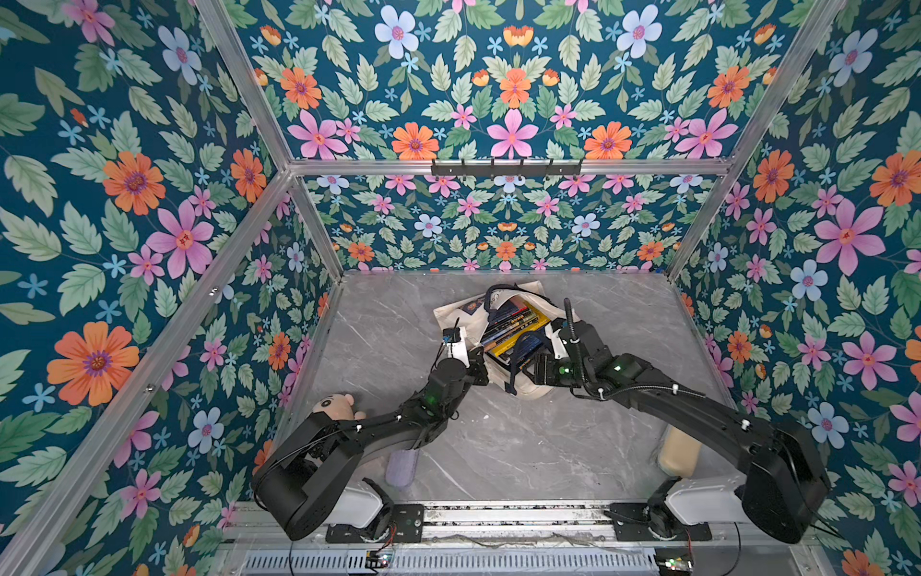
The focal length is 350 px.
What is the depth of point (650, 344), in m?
1.043
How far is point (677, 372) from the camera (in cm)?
98.7
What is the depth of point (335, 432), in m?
0.474
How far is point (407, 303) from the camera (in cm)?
114.5
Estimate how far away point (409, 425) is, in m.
0.598
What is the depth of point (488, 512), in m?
0.779
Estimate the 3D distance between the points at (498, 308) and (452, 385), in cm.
22.2
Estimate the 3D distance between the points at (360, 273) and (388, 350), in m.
0.374
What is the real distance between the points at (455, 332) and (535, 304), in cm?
22.9
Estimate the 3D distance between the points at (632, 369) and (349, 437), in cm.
45.2
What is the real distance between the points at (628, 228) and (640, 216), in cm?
5.4
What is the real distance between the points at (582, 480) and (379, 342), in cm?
66.5
